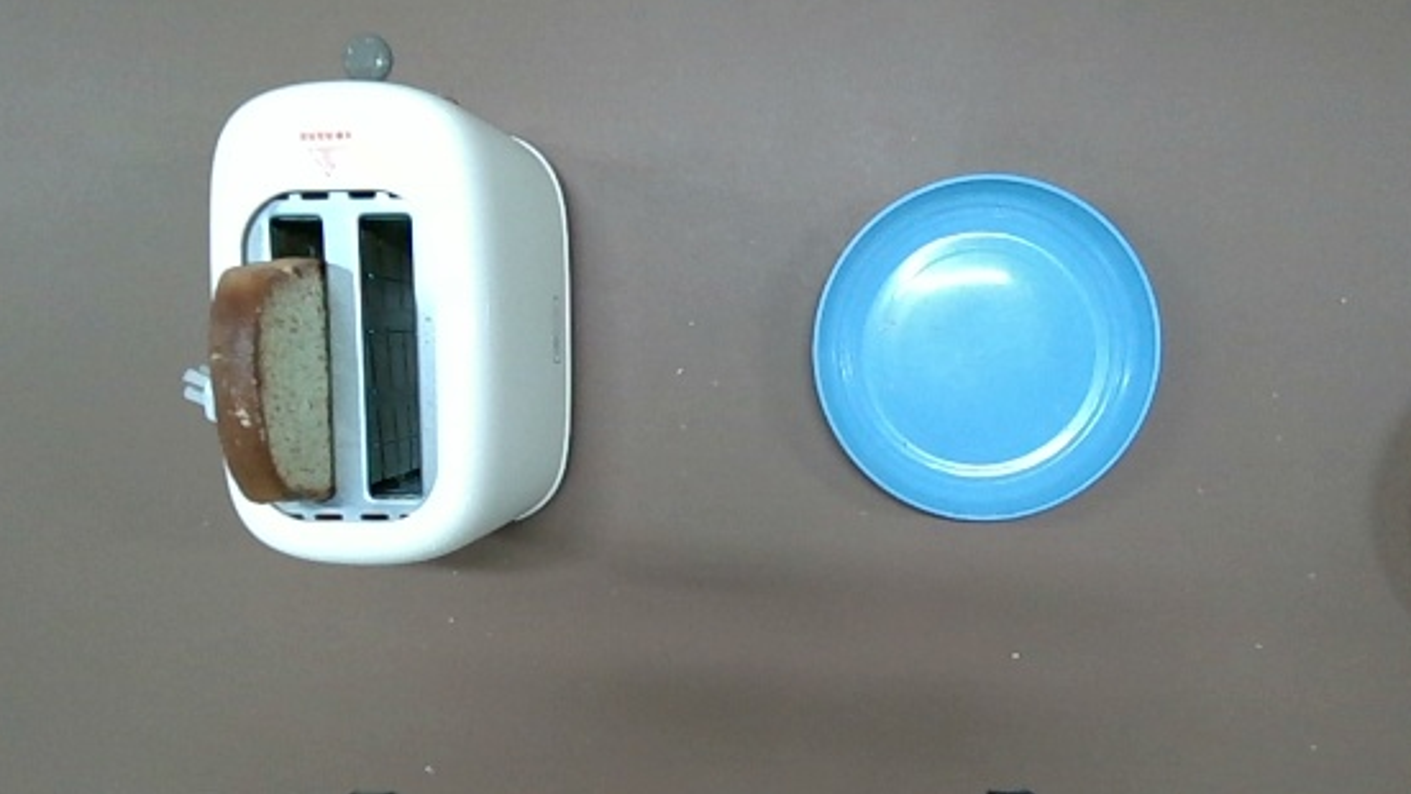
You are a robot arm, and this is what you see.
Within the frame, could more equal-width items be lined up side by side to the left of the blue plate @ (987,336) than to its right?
yes

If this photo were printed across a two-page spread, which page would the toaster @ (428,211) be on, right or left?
left

